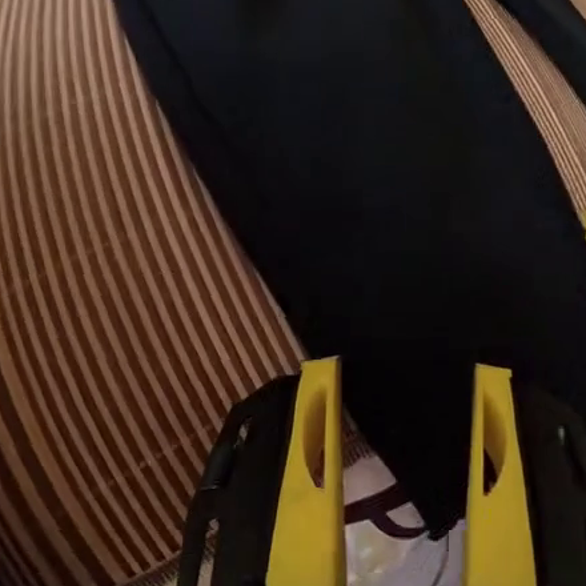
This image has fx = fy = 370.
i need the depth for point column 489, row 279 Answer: Approx. 25.4 centimetres.
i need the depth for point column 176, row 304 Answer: Approx. 21.5 centimetres.
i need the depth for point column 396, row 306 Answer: Approx. 23.2 centimetres.
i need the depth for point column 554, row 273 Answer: Approx. 27.4 centimetres.
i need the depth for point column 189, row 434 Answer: Approx. 19.8 centimetres.
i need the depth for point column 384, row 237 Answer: Approx. 23.8 centimetres.
